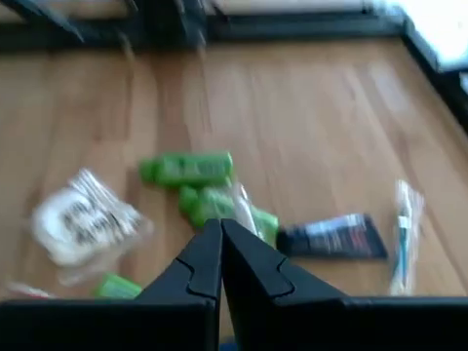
In the real world, how wide is the green bottle located at (175, 170)? Tell me briefly.
I'd say 3 cm.
wondering how long the green bottle located at (175, 170) is
Tell me briefly.
Roughly 10 cm at its longest.
